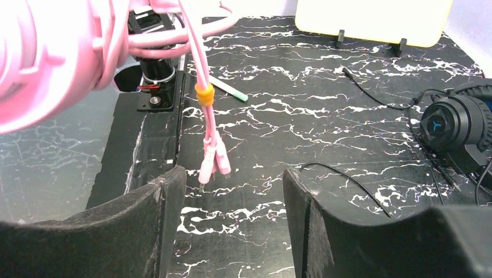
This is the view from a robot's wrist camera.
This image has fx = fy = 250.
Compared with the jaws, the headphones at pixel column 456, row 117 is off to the right.
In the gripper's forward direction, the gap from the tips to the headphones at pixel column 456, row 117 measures 185mm.
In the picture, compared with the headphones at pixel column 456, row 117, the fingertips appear lower.
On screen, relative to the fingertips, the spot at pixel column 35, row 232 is lower.
